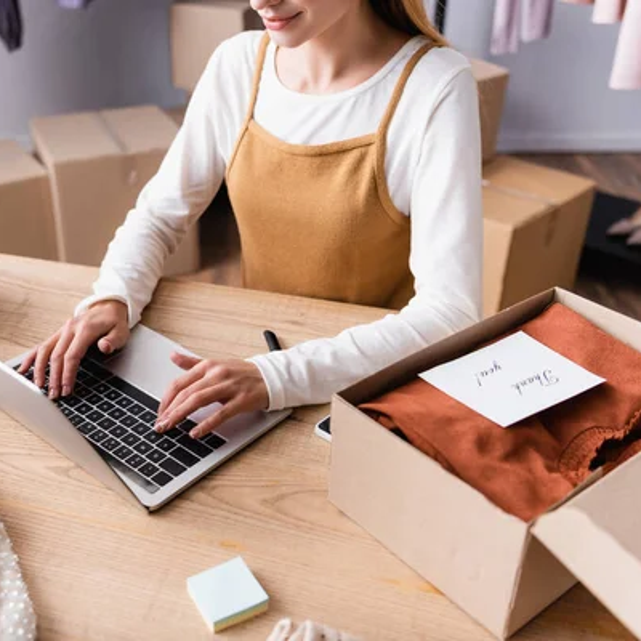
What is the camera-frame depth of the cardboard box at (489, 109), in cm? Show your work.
Opposite edges: (475, 58), (488, 161)
Physical span parallel to the image plane: about 30.9 cm
Apparent span = sqrt((488 - 475)^2 + (161 - 58)^2) = 104 px
Focal length: about 810 px
Depth = focal length * physical span / apparent span = 810 * 30.9 / 104 = 240.7 cm
